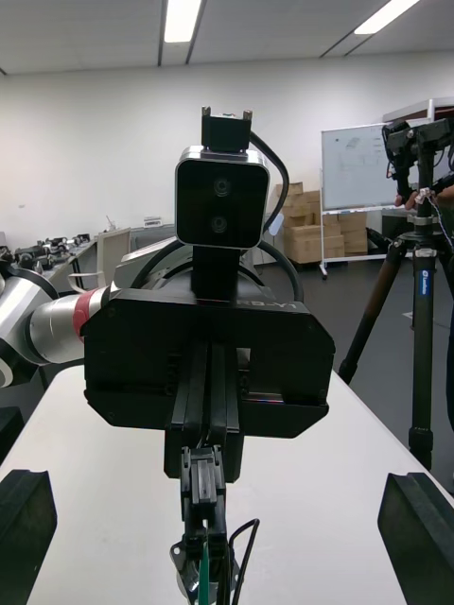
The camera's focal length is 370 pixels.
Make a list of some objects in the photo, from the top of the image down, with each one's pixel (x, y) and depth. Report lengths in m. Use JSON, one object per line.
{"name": "black tripod", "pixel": [404, 146], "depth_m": 0.905}
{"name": "whiteboard", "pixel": [355, 160], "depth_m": 4.169}
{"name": "cardboard box", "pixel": [301, 198], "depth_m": 4.675}
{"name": "cardboard box", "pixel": [301, 210], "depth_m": 4.704}
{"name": "cardboard box", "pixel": [328, 219], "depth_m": 4.608}
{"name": "cardboard box", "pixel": [306, 220], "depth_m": 4.747}
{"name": "cardboard box", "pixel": [350, 221], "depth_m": 4.645}
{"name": "cardboard box", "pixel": [350, 236], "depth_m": 4.684}
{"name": "cardboard box", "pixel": [301, 251], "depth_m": 4.674}

